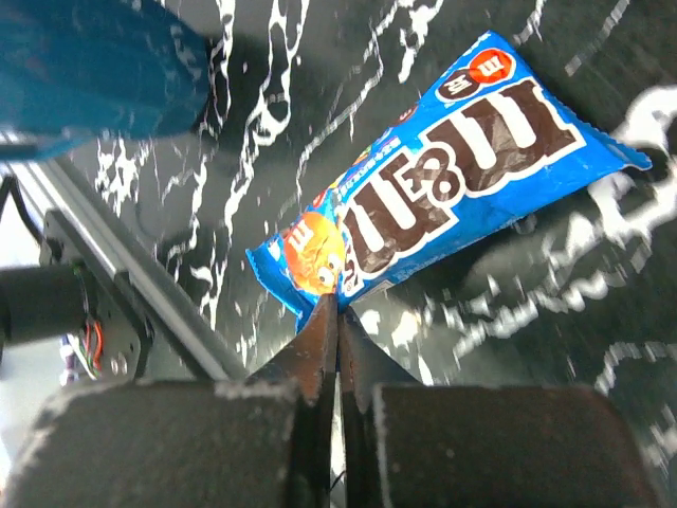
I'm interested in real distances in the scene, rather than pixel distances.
Question: Pixel x=542, y=357 and pixel x=495, y=201: distance?
Answer: 6.0 centimetres.

Question: How far from pixel x=165, y=463 is pixel x=414, y=262?
Answer: 10.5 centimetres.

Question: does pixel x=454, y=438 sit closer to the lens than pixel x=653, y=403 does
Answer: Yep.

Question: how far away is pixel x=165, y=463 from the camera in this shot
Answer: 3.1 centimetres.

Question: depth from camera for pixel x=414, y=262
Answer: 12.9 centimetres.

Question: For pixel x=542, y=357 and pixel x=495, y=201, whose distance to the camera is larger?
Answer: Pixel x=542, y=357.

Question: Tell me the distance from the viewpoint to pixel x=29, y=48.
Answer: 15.8 centimetres.

